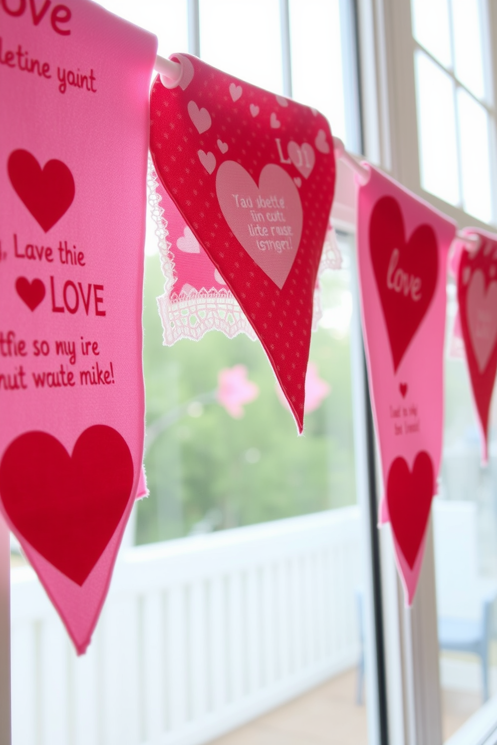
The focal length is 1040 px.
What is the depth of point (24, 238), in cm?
49.4
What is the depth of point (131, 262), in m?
0.530
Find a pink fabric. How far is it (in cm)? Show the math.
Pixel: (405, 352)
Edge pixels: (390, 178), (411, 602)
Size in pixels = sqrt((411 - 390)^2 + (602 - 178)^2) = 425 px
True size: about 30.0 cm
Depth = focal length * true size / size in pixels = 1040 * 30.0 / 425 = 73.4 cm
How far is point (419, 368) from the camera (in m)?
0.755
